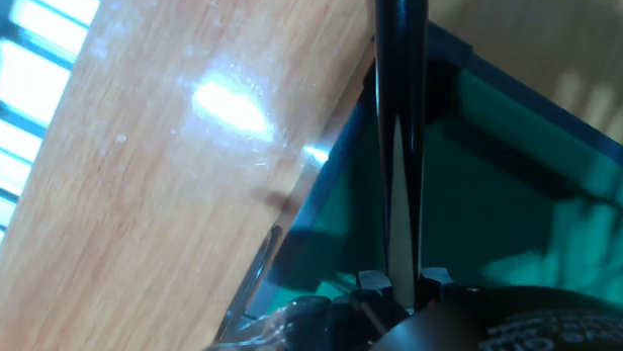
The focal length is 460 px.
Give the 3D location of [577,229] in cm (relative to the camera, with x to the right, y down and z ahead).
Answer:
(14.8, 3.0, 25.2)

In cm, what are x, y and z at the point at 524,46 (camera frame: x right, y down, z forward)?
(13.4, -8.1, 28.7)

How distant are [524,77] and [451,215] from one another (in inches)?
4.41

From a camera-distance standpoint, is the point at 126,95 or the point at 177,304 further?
the point at 177,304

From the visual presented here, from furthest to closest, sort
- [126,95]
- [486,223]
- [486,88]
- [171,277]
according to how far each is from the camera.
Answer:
[171,277], [126,95], [486,223], [486,88]

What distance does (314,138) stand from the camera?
0.29 metres

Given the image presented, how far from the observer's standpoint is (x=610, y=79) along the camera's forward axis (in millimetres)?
294

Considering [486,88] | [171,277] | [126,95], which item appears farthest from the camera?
[171,277]

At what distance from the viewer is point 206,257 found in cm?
29.9

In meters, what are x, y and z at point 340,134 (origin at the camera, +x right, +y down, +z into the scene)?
(0.014, -0.020, 0.218)

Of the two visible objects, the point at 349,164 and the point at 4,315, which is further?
the point at 4,315

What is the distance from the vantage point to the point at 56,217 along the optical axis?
29.0cm

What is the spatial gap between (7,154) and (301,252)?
19.5 cm

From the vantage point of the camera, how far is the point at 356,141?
0.716 ft

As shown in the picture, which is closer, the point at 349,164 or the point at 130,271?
the point at 349,164

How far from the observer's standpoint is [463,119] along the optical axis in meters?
0.22

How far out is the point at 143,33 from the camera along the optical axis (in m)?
0.27

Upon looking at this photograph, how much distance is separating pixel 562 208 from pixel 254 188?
7.08 inches

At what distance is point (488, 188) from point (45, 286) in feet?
0.91

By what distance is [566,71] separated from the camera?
11.47 inches

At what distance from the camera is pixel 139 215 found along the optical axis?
0.29 metres

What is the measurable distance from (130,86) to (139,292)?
132mm

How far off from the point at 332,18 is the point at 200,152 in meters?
0.12
